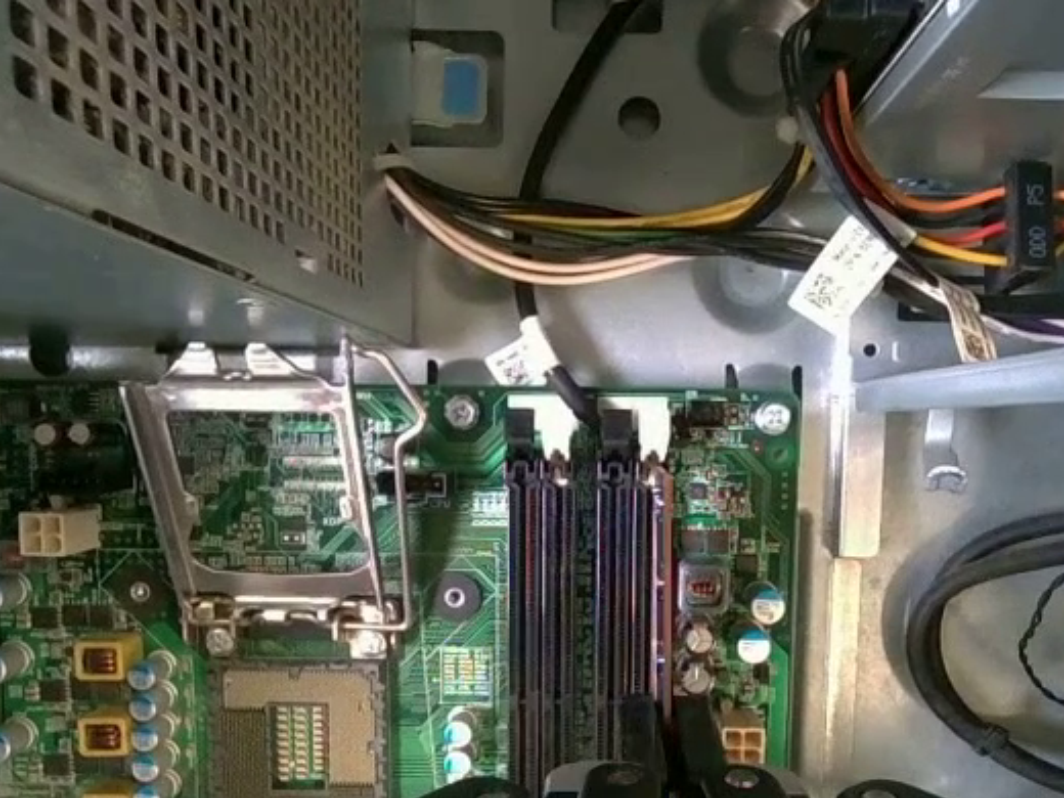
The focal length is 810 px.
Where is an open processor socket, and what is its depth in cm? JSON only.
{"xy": [291, 725], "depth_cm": 19.4}
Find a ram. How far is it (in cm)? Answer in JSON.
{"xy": [663, 616], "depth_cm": 18.3}
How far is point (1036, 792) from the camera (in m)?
0.21
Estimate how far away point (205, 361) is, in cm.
15.9
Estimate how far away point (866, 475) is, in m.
0.20
